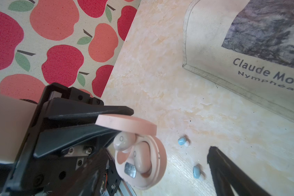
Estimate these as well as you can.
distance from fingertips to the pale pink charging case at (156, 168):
9mm
